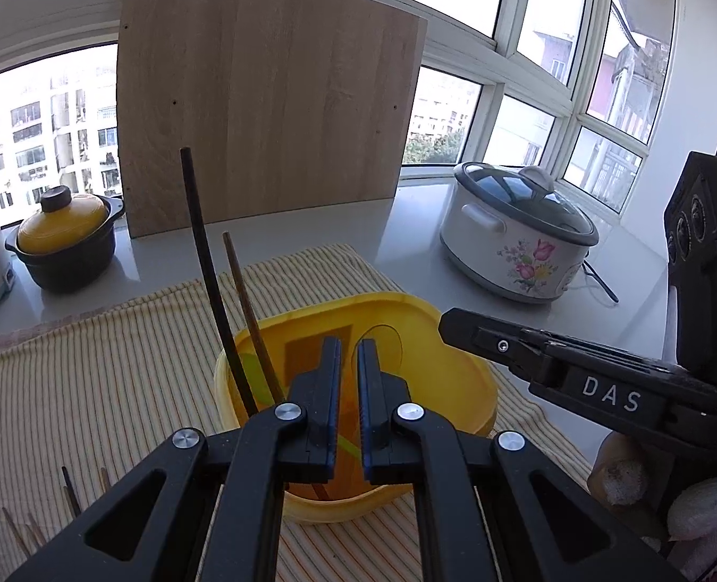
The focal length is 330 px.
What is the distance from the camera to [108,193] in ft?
1.452

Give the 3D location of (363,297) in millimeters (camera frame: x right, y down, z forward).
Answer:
(3, 4, 215)

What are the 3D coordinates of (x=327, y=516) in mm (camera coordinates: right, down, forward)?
(-11, 92, 110)

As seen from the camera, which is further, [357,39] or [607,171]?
[607,171]

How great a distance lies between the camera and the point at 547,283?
1.437 ft

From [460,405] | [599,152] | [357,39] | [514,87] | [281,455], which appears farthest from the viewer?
[599,152]

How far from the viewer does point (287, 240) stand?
1.654ft

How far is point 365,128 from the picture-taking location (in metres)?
0.569

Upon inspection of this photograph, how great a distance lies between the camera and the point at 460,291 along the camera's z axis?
1.611ft

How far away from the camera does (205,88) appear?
36.4cm

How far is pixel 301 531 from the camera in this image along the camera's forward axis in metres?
0.201

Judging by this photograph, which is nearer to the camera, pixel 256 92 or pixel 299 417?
pixel 299 417

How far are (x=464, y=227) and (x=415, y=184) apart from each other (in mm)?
396

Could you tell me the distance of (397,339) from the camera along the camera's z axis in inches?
9.31

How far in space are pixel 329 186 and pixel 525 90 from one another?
32.40 inches

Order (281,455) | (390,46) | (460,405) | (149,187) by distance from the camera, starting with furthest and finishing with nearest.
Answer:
(390,46)
(149,187)
(460,405)
(281,455)

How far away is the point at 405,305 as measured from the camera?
0.222 m

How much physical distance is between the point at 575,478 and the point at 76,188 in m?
0.837

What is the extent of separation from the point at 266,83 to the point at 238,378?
454 mm

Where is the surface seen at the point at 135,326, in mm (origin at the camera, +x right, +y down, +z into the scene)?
(-248, 45, 304)

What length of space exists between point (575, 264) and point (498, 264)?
13.2 centimetres

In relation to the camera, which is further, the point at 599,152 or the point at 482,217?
the point at 599,152

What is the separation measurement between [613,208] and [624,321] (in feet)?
3.436
